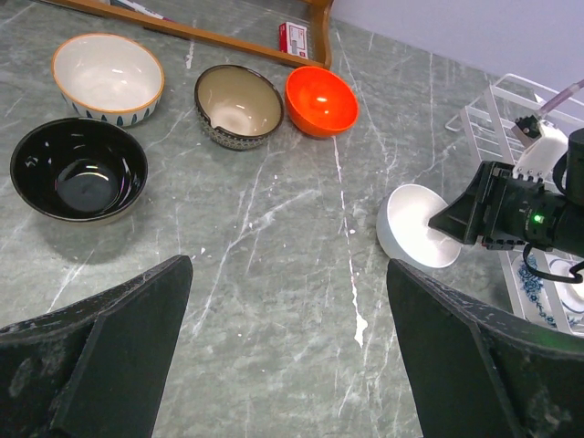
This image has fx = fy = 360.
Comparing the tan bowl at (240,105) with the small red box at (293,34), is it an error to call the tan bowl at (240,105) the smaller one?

Yes.

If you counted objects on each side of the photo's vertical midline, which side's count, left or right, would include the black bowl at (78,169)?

Left.

